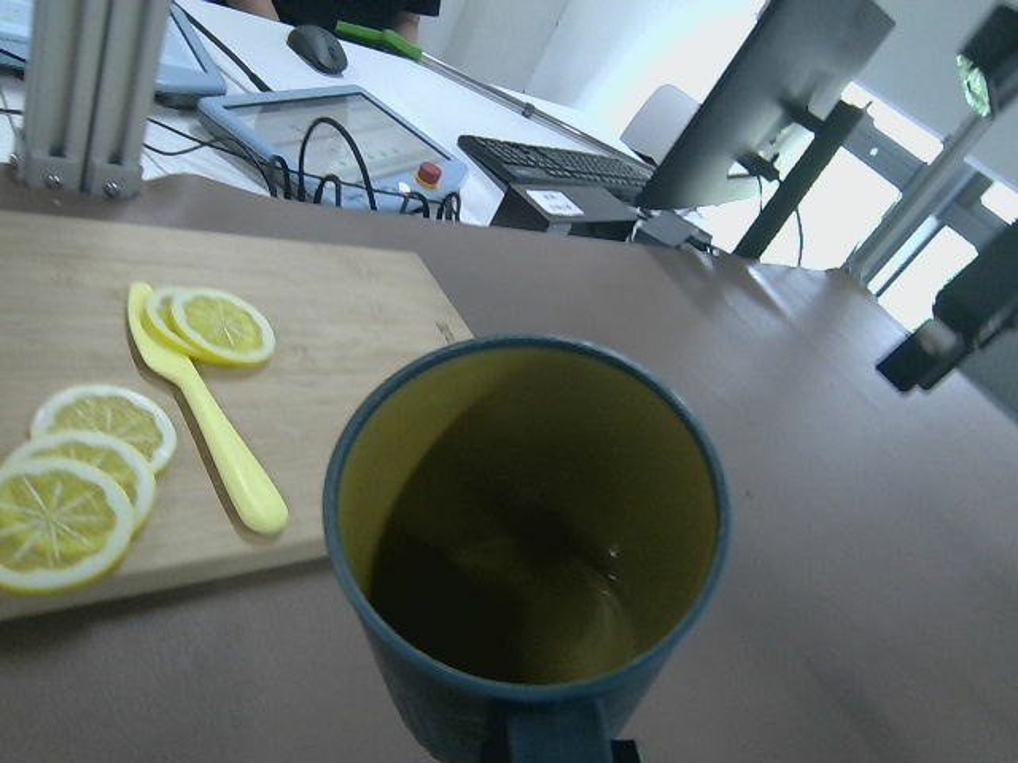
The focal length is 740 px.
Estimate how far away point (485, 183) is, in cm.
106.3
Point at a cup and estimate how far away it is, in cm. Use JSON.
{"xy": [598, 541], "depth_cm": 18.2}
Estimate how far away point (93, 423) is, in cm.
32.9
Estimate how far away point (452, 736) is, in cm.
13.1
